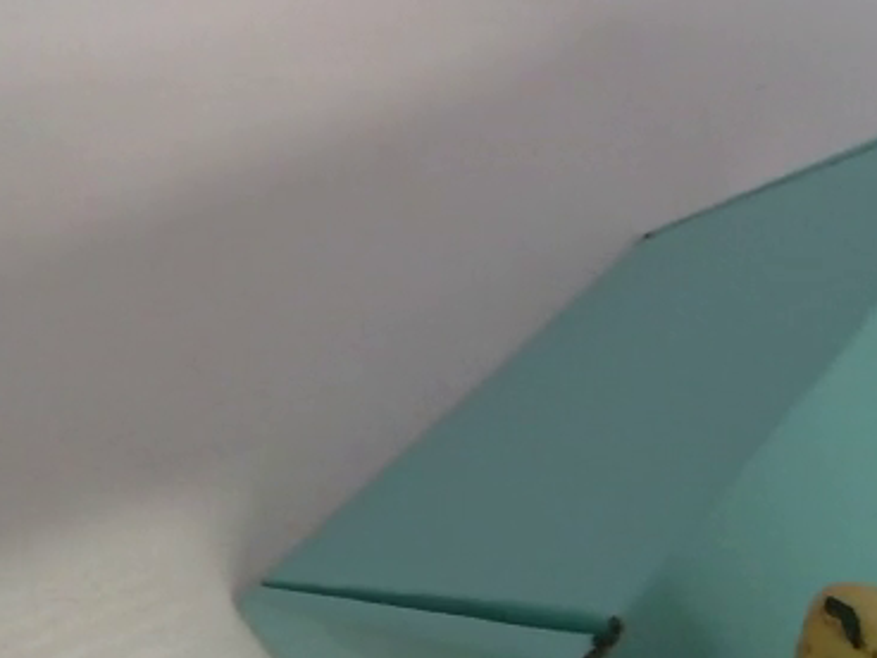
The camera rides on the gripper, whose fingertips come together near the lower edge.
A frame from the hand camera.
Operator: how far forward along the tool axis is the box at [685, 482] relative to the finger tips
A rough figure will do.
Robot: 3 cm.
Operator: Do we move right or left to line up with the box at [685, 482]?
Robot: Right.
